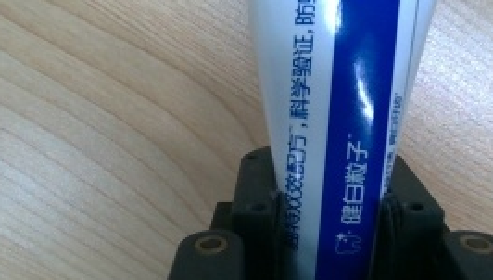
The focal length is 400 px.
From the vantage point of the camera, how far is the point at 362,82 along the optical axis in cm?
6.7

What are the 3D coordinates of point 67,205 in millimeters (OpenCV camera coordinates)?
(-63, 23, 148)

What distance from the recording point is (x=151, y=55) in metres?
0.136

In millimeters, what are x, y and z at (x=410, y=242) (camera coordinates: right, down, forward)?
(30, 19, 70)

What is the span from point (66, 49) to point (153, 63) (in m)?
0.030

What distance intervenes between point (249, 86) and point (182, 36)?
0.027m

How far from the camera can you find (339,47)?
0.218 ft

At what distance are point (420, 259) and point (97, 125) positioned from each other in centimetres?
11.2

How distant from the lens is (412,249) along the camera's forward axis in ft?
0.230

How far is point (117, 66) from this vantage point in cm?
13.8

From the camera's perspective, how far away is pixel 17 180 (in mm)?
149

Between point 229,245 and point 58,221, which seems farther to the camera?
point 58,221

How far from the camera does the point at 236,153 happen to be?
137mm

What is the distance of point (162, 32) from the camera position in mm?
135

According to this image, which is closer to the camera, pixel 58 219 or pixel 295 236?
pixel 295 236

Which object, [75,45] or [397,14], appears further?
[75,45]

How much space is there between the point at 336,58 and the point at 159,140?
8.6 centimetres
